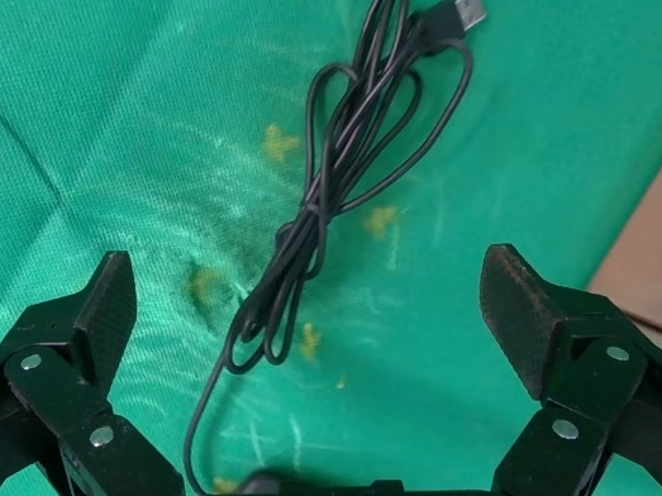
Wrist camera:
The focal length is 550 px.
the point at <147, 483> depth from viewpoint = 7.1 cm
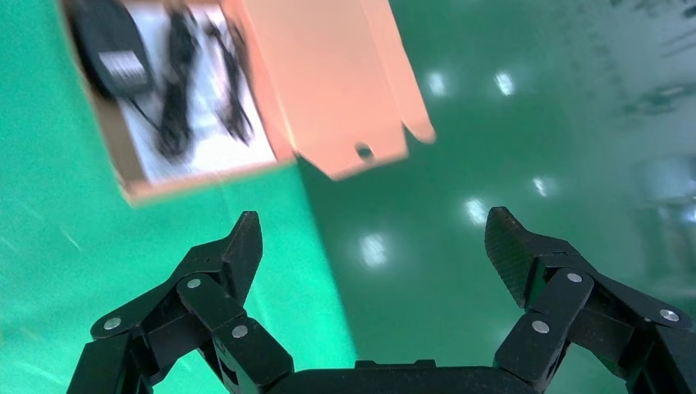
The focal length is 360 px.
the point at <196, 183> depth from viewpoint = 40.1 cm
